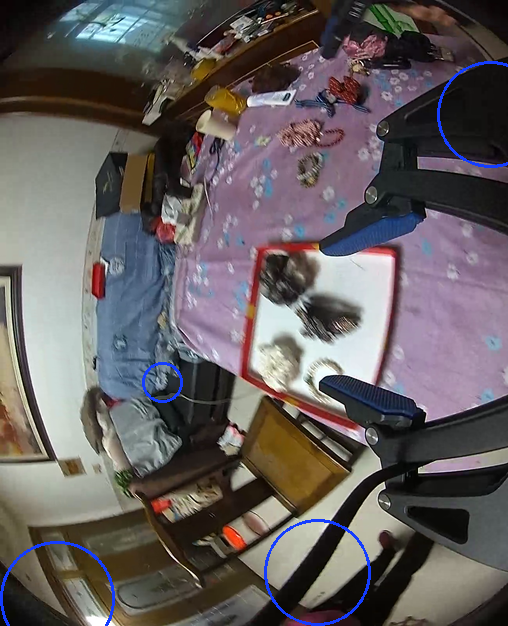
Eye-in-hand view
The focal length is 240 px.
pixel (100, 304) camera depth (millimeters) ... 1484
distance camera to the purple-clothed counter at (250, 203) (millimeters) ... 516
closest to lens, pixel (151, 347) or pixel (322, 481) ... pixel (322, 481)
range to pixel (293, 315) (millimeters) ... 427
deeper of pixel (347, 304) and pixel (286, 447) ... pixel (286, 447)
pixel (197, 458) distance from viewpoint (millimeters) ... 1521
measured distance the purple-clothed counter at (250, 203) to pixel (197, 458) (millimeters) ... 1729
